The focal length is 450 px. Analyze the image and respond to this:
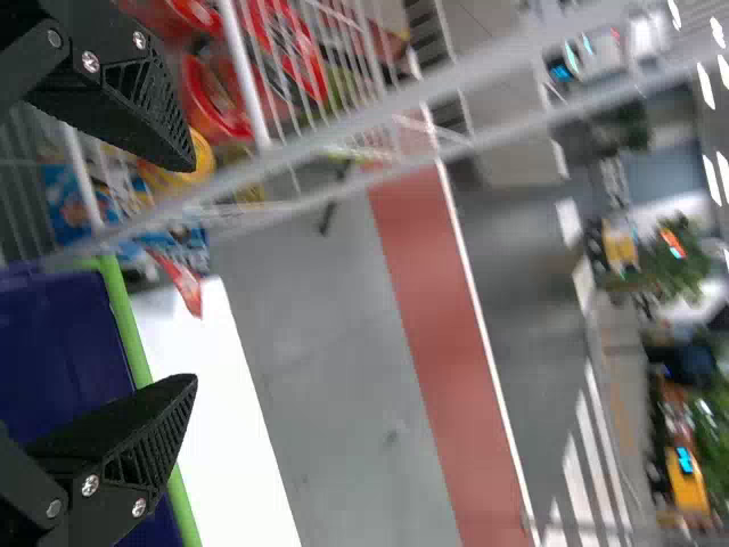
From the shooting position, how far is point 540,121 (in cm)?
50.1
